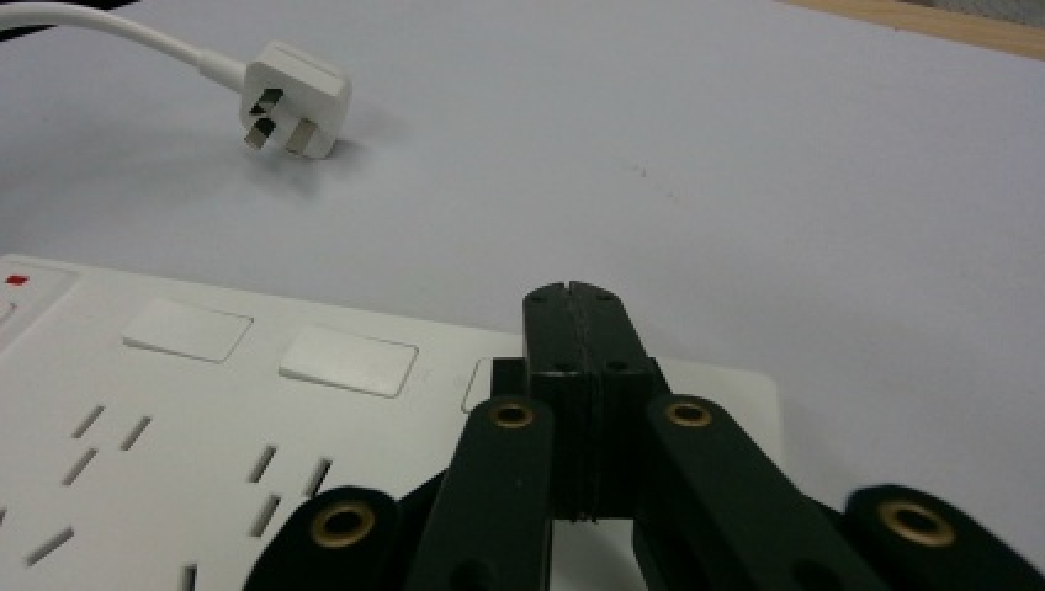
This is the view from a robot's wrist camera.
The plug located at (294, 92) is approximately 3.8 cm in width.
